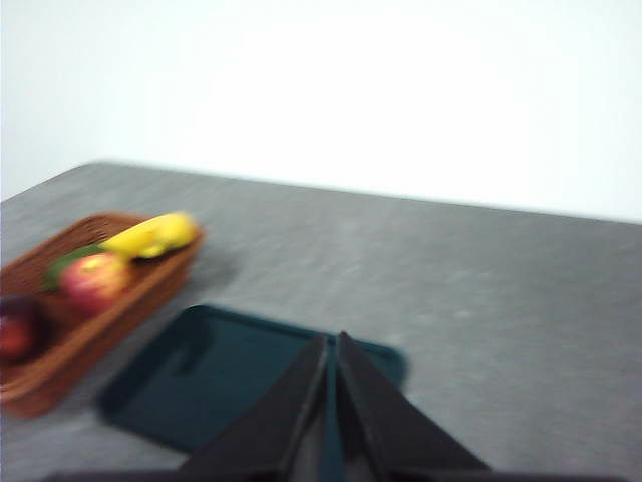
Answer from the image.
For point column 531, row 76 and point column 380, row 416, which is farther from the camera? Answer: point column 531, row 76
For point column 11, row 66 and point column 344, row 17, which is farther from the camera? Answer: point column 11, row 66
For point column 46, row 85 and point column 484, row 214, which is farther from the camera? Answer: point column 46, row 85
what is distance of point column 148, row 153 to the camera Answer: approx. 91.0 centimetres
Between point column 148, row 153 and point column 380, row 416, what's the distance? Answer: approx. 93.2 centimetres
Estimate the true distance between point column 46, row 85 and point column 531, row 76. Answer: approx. 89.8 centimetres
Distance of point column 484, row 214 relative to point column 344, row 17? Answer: approx. 35.6 centimetres
